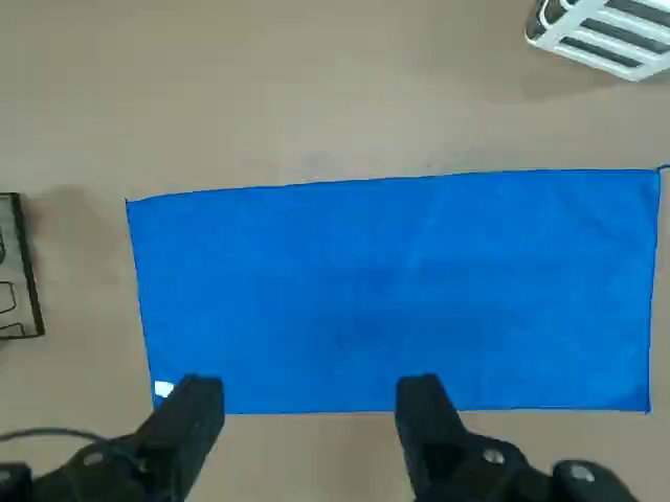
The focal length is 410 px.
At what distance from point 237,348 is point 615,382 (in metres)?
0.552

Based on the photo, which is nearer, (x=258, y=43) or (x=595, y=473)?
(x=595, y=473)

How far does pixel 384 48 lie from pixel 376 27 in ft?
0.097

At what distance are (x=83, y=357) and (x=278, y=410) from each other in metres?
0.327

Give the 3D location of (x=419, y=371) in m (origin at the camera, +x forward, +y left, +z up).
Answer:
(0.596, -0.119, -0.172)

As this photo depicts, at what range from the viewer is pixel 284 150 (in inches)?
22.55

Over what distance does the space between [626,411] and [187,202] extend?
0.706m

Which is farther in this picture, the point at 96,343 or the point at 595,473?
the point at 96,343

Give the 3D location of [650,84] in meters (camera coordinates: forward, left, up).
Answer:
(0.522, -0.406, 0.223)

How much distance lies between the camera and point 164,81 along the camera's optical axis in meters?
0.573

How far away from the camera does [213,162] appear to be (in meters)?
0.584

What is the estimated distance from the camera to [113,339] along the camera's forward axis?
2.080 feet

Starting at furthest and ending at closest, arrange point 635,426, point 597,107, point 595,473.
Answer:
1. point 635,426
2. point 597,107
3. point 595,473

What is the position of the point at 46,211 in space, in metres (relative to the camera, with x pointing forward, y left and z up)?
(0.615, 0.447, 0.067)

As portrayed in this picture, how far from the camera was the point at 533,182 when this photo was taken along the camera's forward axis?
54.7cm

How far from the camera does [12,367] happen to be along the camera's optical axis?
0.657 m

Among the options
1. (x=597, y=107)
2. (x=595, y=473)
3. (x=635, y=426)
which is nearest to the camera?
(x=595, y=473)

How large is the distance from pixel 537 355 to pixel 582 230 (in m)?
0.186

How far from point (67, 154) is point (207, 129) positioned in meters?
0.221

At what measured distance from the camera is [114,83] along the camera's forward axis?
0.579 metres

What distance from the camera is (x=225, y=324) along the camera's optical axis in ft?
1.998

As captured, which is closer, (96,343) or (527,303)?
(527,303)

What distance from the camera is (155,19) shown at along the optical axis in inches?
22.10
